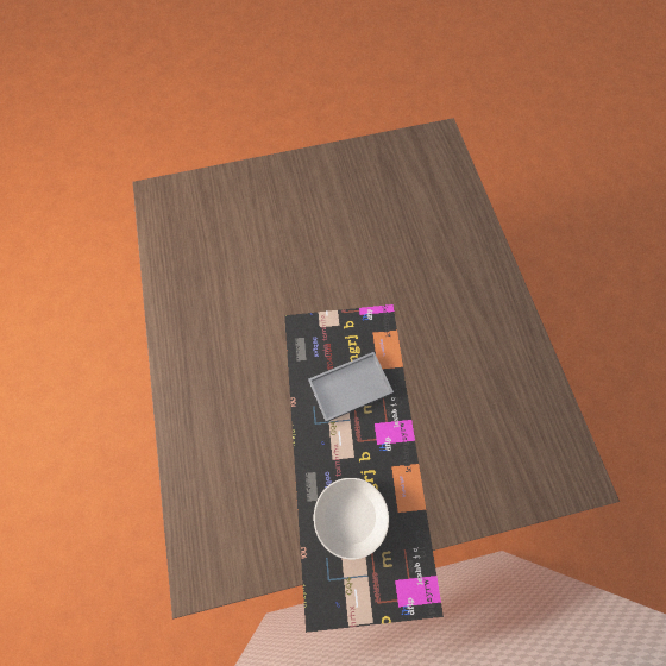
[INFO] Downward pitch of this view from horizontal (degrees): 70
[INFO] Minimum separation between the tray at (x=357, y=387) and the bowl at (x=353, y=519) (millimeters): 111
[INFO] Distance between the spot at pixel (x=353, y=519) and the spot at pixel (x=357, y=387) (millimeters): 243
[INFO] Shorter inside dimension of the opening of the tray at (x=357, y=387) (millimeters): 82
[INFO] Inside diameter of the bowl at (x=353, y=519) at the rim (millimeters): 126
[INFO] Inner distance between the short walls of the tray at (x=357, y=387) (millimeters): 136
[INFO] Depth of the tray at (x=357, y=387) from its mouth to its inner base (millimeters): 13
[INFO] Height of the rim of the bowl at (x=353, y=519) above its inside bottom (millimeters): 34
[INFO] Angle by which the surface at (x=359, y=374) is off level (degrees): 0
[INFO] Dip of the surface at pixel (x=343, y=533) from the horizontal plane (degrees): 0
